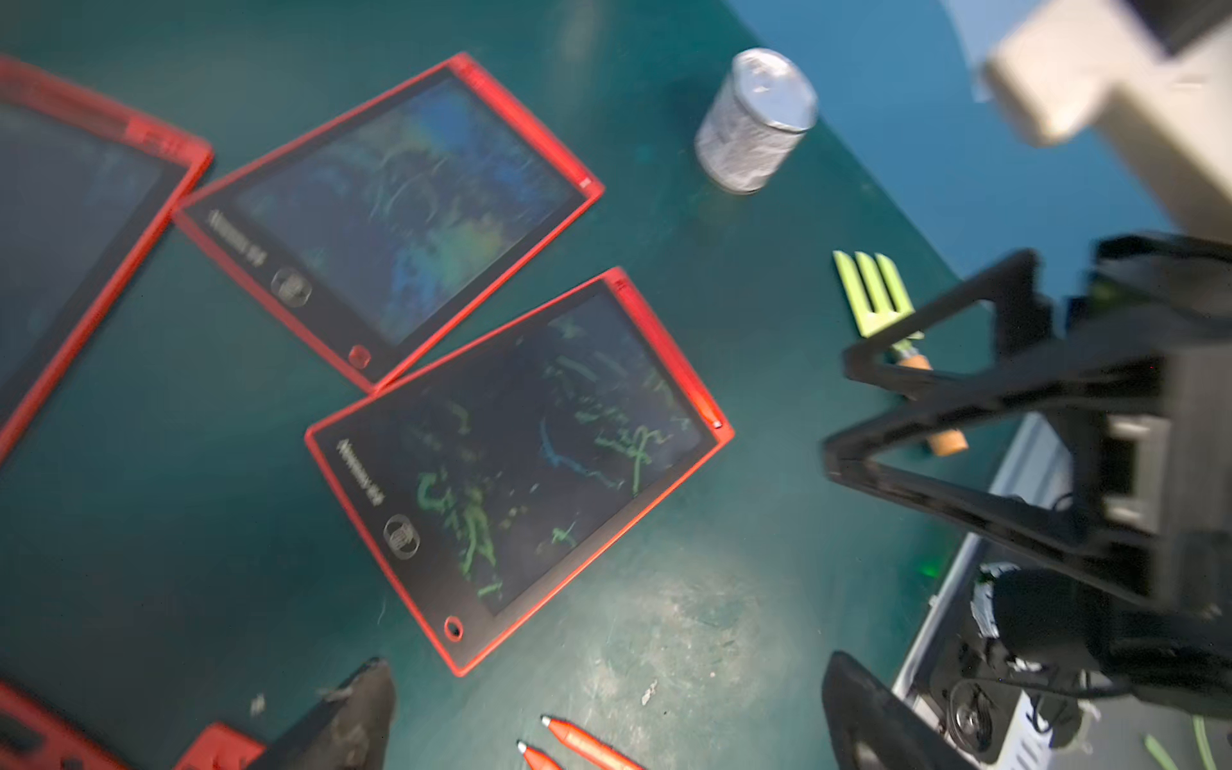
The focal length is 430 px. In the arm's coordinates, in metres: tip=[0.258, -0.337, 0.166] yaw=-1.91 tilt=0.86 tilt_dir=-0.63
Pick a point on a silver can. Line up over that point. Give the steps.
Silver can: pixel (763, 110)
Going straight down, the gripper lands at: (521, 616)
Gap right in the image ~ 0.147 m
Gap up in the image ~ 0.319 m
Image right, in the arm's axes = (cos(yaw), sin(yaw)) = (cos(-1.91), sin(-1.91)) = (-0.333, -0.943)
Image up, in the arm's axes = (-sin(yaw), cos(yaw)) = (0.943, -0.333)
Move = gap right * image right + gap up * image up = 0.147 * (-0.333, -0.943) + 0.319 * (0.943, -0.333) = (0.252, -0.245) m
Goal = tip + move = (0.258, -0.337) + (0.252, -0.245) = (0.510, -0.582) m
Distance to move = sqrt(0.252**2 + (-0.245)**2) = 0.351 m
Lined up already (within 0.02 m)? 0.351 >= 0.02, so no
